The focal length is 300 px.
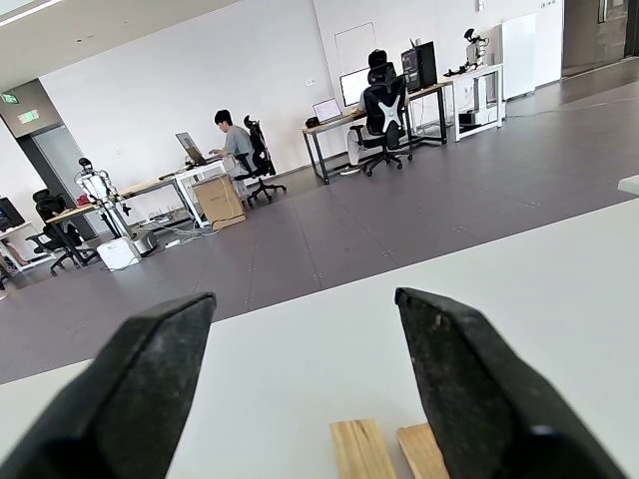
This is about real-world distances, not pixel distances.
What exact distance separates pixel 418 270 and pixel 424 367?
0.353 metres

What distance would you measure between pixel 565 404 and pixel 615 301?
1.114 ft

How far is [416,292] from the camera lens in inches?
3.48

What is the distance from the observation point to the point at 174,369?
0.239ft

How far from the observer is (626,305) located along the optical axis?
0.919 feet

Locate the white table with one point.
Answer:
(281, 369)

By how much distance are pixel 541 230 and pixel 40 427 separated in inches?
20.32

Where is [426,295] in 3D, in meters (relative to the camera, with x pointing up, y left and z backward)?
(-0.008, -0.032, -0.085)

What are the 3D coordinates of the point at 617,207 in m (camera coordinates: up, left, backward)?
(0.080, -0.411, -0.407)

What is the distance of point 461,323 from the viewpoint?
6.6 cm

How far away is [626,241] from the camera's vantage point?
13.73 inches

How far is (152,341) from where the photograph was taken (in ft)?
0.213

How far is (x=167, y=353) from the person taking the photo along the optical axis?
70 mm

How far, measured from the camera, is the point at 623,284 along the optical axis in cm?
30.1
